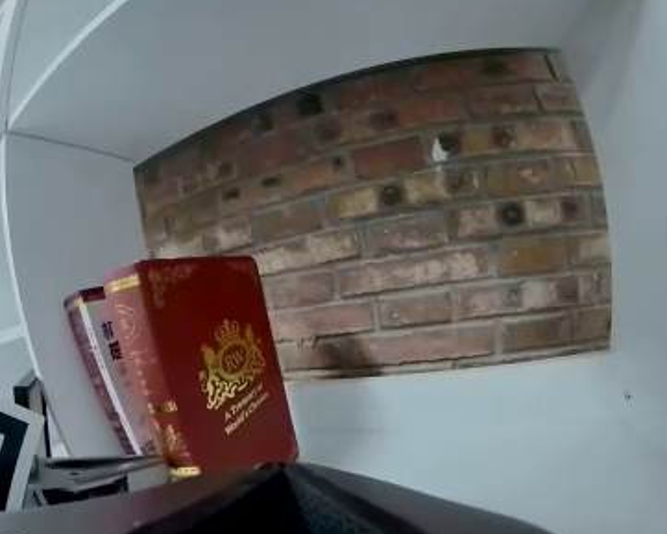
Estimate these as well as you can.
Depth reading at the brick back wall near (x=431, y=215)? Round it.
around 0.43 metres

Using depth, how far is pixel (x=239, y=126) from the brick back wall near (x=431, y=215)? Round it.
around 0.35 metres

I need the actual distance from pixel (x=486, y=331) to pixel (x=438, y=318), not the on-screen one. Round it.
around 0.08 metres

